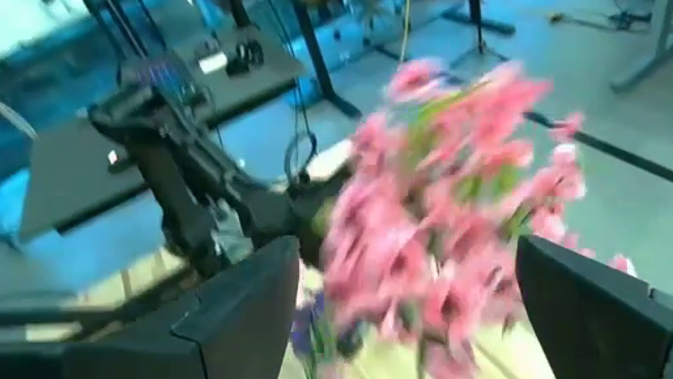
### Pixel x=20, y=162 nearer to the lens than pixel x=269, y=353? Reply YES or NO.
NO

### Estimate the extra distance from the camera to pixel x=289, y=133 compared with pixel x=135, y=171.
5.5 ft farther.

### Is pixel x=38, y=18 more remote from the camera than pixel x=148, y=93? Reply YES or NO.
YES

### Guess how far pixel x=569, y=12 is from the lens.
The camera is 9.8 ft from pixel x=569, y=12.

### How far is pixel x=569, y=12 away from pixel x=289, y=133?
Just about 7.4 ft.

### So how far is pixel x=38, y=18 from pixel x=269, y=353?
The distance is about 10.5 ft.

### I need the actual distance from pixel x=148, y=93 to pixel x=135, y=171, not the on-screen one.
The distance is about 2.0 ft.

